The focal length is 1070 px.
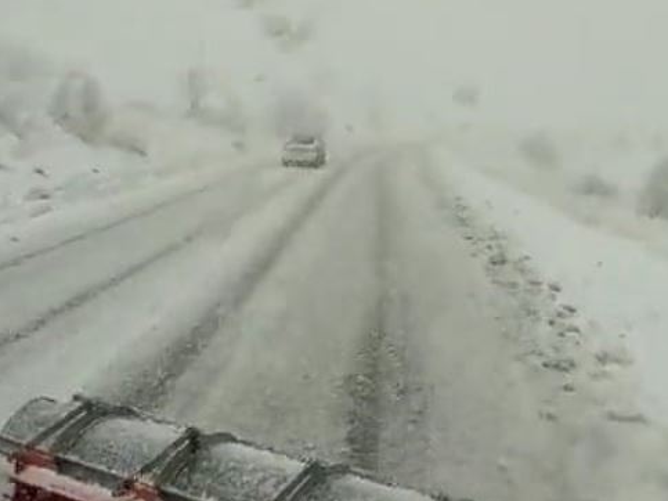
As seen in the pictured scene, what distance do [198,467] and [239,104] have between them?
6366 centimetres

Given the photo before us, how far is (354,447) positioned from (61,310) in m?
5.26

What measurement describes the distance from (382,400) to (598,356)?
293 cm

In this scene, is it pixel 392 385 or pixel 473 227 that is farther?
pixel 473 227

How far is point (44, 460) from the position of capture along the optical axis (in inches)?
195

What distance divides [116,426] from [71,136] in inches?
1469

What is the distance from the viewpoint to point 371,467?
7.24 m

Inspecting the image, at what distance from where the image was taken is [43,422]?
5.18 meters

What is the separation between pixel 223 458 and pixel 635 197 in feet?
88.8

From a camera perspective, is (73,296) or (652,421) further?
(73,296)

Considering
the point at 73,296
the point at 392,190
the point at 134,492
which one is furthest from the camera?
the point at 392,190

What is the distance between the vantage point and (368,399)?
877 centimetres

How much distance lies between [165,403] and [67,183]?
2070 cm

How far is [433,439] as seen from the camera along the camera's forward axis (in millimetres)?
7911

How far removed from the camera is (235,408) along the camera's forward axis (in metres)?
8.36

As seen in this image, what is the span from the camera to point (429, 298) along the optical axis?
13.1 meters

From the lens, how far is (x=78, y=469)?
4860 mm

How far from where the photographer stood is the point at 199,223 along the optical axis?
66.6 feet

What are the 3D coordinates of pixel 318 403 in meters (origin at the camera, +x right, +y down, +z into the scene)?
(-0.12, 1.23, 8.64)

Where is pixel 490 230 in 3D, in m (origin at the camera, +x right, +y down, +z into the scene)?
(2.96, -0.38, 20.17)

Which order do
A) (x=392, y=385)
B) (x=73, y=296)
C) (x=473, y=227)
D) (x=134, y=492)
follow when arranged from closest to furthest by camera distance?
(x=134, y=492)
(x=392, y=385)
(x=73, y=296)
(x=473, y=227)

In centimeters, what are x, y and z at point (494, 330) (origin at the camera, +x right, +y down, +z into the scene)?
(174, 86, 1154)
